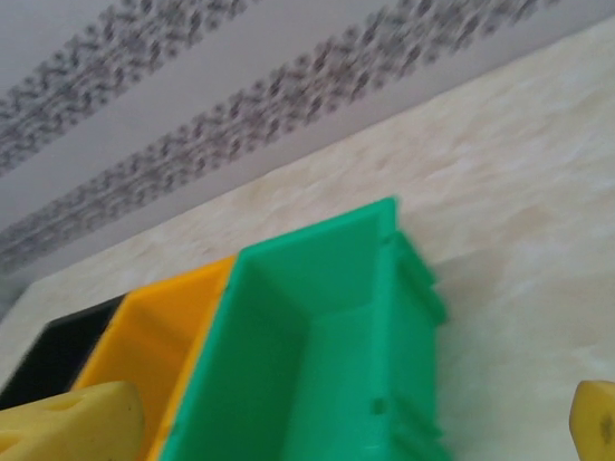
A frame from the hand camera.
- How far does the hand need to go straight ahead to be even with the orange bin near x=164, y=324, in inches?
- 8.7 inches or so.
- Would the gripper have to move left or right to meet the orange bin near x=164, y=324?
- Confirmed: left.
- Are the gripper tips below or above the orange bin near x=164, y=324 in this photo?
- The gripper tips appear below the orange bin near x=164, y=324 in the photo.
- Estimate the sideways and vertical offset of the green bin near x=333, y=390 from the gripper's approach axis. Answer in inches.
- Move the gripper 0.6 inches left and 5.4 inches down.
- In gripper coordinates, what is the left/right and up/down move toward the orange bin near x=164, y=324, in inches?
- Go 6.1 inches left and 5.7 inches down.
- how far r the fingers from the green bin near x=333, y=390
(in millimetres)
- About 197 millimetres from the green bin near x=333, y=390.
